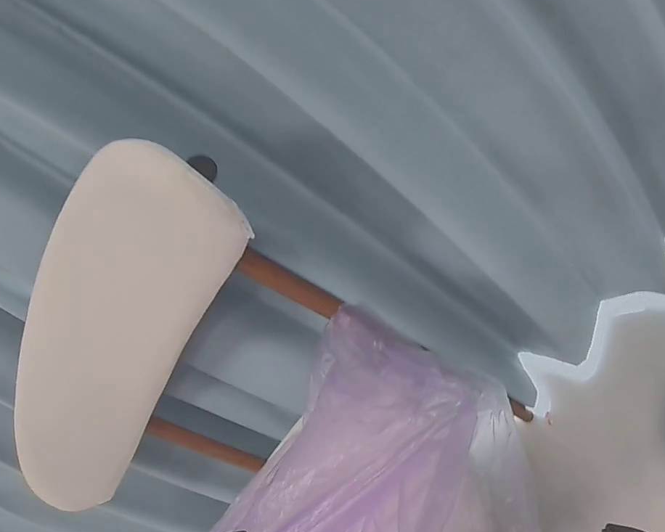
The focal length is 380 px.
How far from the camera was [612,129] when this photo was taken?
48.0 cm

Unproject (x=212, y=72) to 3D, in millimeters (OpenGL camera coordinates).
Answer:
(-135, 212, -405)

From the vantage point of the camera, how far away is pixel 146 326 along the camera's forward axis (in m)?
0.386

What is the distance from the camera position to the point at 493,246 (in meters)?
0.480

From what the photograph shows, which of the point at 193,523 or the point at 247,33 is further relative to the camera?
the point at 193,523

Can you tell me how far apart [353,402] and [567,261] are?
49.0 cm

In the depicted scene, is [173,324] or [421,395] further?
[173,324]

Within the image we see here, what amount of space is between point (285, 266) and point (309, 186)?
0.107 metres

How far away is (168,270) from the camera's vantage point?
13.88 inches

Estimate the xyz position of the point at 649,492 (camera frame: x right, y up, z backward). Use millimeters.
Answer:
(468, -325, -364)

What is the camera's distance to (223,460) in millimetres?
545

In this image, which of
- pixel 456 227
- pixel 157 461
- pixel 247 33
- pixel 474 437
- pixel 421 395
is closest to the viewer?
pixel 474 437

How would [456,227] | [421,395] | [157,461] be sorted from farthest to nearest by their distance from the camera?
[157,461] > [456,227] > [421,395]

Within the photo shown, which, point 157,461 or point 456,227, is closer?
point 456,227

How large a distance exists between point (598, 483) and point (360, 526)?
49.2 centimetres

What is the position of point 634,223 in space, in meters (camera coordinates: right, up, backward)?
(0.419, 0.082, -0.435)

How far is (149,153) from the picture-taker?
29.1cm

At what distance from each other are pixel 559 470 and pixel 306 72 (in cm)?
70.9

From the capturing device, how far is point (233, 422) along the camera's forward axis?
0.570 m

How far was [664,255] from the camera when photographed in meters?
0.477

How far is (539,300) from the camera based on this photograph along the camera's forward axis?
1.710 feet

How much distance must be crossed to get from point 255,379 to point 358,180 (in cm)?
32.7

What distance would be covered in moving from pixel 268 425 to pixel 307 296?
260 millimetres
